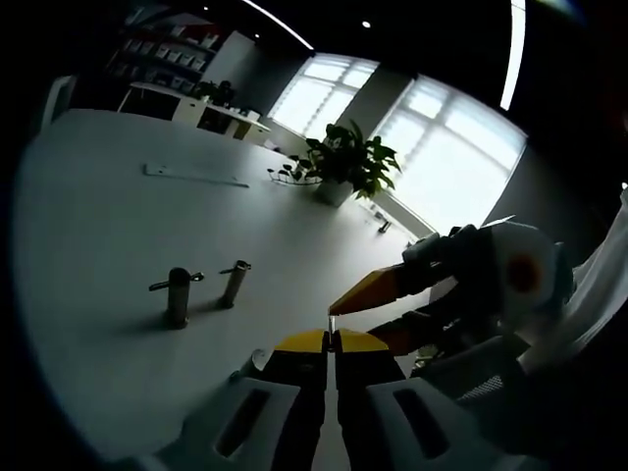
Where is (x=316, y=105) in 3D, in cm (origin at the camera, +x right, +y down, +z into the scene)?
(-18.9, -233.1, 308.3)

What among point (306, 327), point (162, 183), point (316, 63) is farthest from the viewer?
point (316, 63)

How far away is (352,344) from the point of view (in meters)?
0.091

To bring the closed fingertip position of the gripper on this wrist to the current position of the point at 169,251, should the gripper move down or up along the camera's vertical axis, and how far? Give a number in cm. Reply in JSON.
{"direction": "up", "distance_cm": 4.3}

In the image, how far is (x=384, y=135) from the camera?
247.1 centimetres

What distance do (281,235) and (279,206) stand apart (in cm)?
15.0

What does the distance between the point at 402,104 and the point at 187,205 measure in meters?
2.976

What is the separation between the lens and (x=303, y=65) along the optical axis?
125.42 inches

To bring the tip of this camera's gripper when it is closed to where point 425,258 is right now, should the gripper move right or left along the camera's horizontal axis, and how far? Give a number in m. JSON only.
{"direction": "right", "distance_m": 0.065}

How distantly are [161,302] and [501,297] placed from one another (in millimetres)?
307

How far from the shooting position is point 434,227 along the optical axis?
2219 mm

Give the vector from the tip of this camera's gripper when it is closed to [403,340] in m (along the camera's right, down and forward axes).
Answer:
(0.048, 0.010, 0.008)

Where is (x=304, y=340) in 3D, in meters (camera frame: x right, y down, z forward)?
(-0.012, 0.052, 0.097)

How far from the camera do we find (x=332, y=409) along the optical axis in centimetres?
17.0

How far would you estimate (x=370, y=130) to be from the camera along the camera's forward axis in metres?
2.484

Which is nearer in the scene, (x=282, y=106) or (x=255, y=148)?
(x=255, y=148)

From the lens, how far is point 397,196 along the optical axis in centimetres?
243.4

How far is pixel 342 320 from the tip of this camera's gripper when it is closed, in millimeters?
211

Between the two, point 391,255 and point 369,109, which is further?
point 369,109

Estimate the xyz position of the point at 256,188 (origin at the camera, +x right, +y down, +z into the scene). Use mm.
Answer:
(-200, -143, 553)

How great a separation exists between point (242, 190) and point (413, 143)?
2.476m

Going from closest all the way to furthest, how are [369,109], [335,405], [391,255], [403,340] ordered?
[403,340]
[335,405]
[391,255]
[369,109]

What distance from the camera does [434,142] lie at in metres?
2.148

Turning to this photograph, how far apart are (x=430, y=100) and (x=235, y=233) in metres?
2.996

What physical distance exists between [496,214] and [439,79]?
196.5 cm

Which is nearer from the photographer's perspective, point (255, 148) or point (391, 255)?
point (391, 255)

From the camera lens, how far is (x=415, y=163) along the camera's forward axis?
7.533 feet
